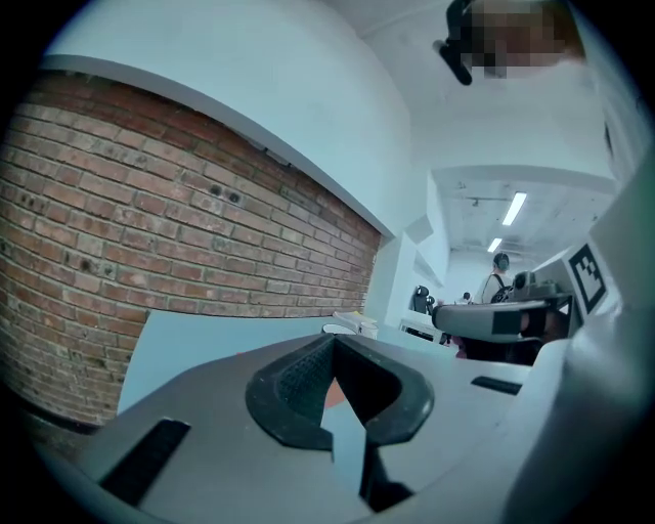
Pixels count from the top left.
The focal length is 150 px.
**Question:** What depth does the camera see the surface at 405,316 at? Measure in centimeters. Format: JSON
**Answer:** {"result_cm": 141.1}

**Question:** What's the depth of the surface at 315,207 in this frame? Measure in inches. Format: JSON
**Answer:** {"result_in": 29.2}

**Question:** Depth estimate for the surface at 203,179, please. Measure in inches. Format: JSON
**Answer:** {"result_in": 15.4}

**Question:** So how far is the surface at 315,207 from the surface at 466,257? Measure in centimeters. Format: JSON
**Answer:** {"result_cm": 504.2}

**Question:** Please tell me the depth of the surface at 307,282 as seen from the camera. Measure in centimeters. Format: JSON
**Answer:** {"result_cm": 76.7}

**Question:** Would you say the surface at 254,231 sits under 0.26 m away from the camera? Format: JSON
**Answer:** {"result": false}

